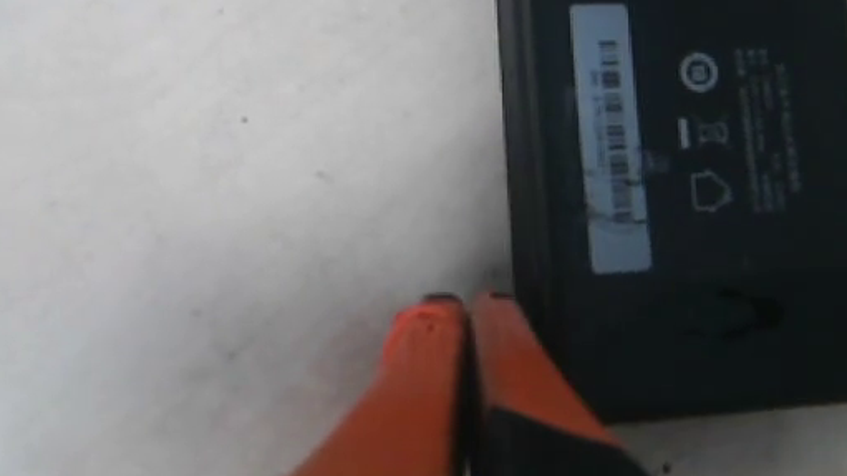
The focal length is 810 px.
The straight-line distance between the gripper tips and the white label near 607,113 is 4.0 cm.
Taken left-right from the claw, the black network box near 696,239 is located 3.3 cm to the right.
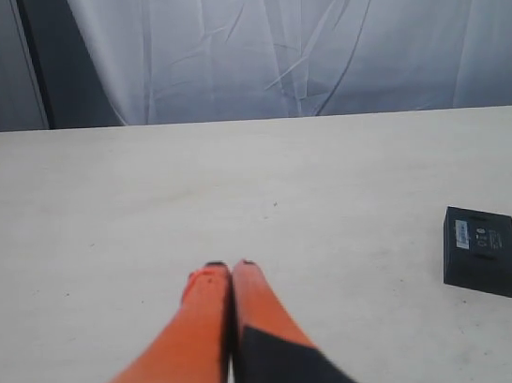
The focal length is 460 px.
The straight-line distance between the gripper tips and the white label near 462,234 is 34.9 cm.
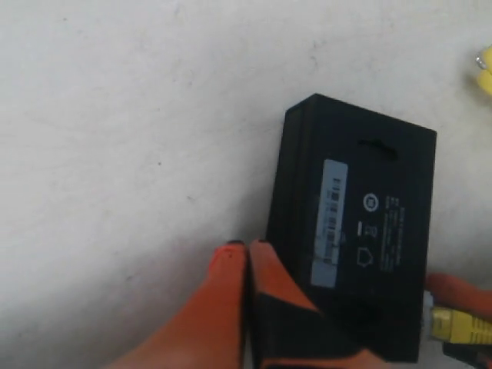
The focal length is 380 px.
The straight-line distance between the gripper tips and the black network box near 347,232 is 3.4 cm.
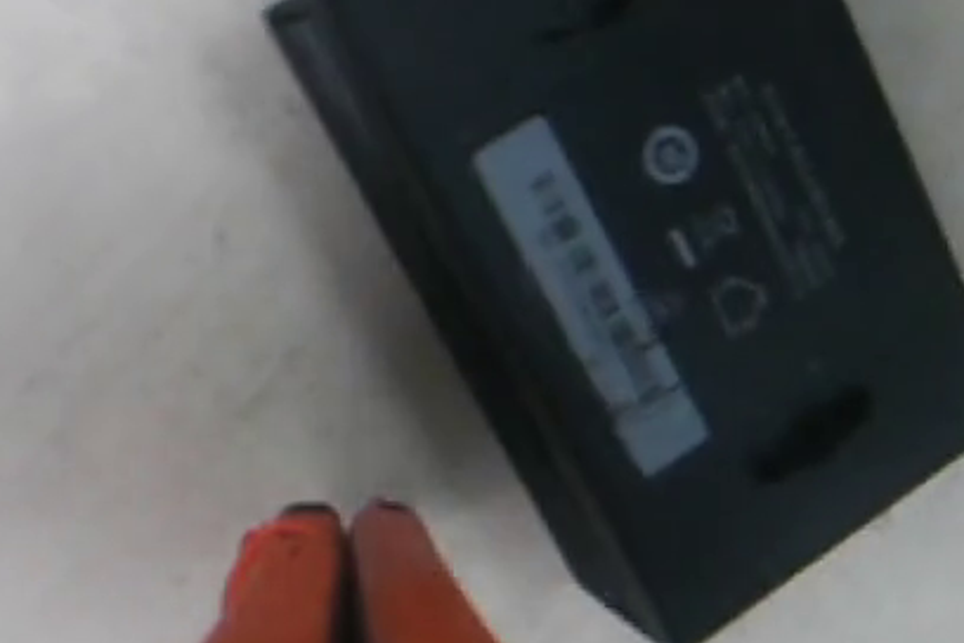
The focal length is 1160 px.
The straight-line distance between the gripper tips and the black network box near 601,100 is 5.5 cm.
